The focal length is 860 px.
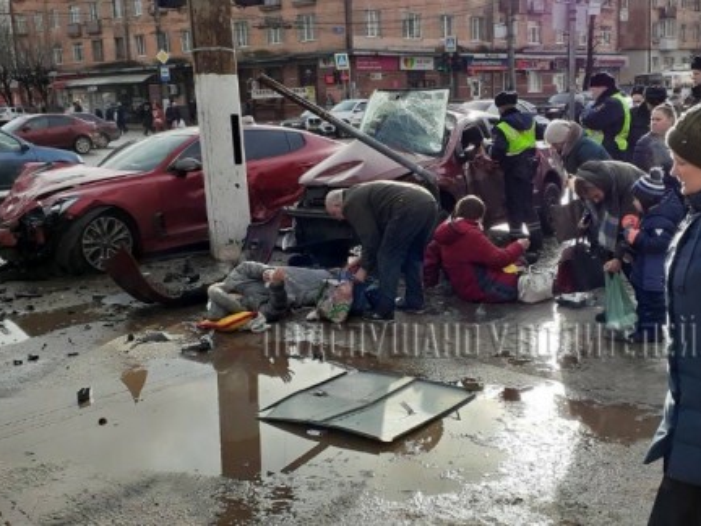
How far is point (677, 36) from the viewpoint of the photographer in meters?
69.6

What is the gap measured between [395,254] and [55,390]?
2622mm

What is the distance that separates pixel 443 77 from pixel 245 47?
12.3 metres

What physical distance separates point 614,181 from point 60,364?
13.7 ft

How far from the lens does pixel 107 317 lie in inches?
297

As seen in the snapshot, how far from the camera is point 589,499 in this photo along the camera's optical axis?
3753 millimetres

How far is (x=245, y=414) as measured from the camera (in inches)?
200

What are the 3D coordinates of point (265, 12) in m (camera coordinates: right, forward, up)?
(-5.10, 52.47, 15.13)

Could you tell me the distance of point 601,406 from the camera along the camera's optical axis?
15.9 feet

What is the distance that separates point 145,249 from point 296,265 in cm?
193

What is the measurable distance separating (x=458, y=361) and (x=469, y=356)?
136mm

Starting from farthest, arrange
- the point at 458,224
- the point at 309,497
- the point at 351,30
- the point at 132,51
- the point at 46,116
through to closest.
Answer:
the point at 132,51, the point at 351,30, the point at 46,116, the point at 458,224, the point at 309,497

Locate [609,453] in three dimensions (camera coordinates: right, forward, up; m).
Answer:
(1.30, 4.21, -0.96)

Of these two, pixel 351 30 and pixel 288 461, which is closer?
pixel 288 461

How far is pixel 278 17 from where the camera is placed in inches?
2044

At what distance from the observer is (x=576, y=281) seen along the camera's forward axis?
7.08m

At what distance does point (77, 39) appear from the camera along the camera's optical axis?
68.0 metres

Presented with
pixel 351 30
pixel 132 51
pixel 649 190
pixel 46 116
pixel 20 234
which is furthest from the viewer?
pixel 132 51

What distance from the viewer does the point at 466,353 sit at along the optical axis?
601 cm

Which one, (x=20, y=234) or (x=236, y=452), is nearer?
(x=236, y=452)

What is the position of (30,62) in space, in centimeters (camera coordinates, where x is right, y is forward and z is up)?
(-1857, 5180, 1167)

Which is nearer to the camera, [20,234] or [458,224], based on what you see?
[458,224]

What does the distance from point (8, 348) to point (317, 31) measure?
150 feet
